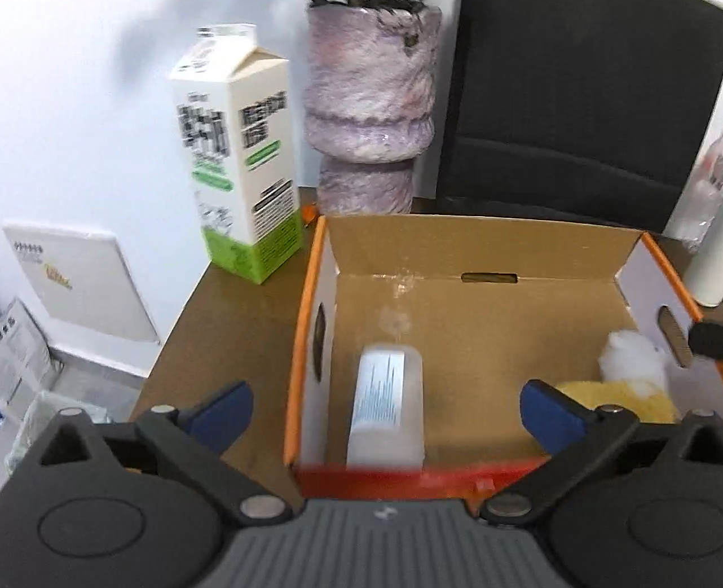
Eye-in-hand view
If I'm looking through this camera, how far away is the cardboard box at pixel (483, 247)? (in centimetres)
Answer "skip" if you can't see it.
The cardboard box at pixel (483, 247) is at a depth of 37.7 centimetres.

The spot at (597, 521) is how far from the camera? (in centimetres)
Relative to the camera, the spot at (597, 521) sits at a depth of 5.0 centimetres.

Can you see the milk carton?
yes

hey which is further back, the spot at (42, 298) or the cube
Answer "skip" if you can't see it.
skip

